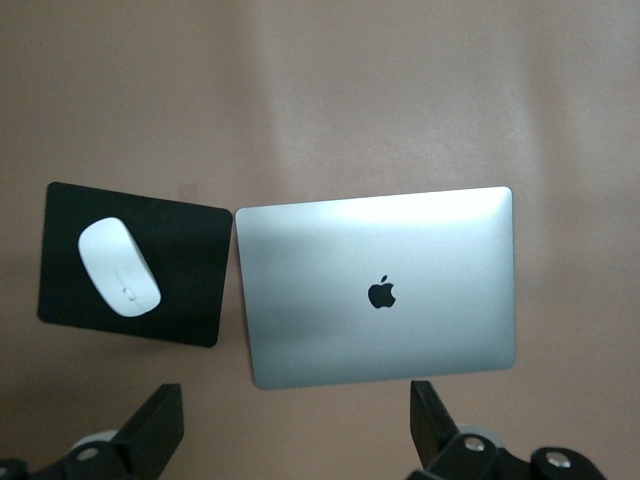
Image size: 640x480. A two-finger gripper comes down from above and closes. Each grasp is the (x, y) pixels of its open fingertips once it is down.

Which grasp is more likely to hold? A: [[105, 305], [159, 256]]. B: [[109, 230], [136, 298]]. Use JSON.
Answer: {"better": "A", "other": "too_narrow"}

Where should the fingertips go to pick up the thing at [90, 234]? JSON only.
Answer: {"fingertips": [[85, 278], [154, 240]]}

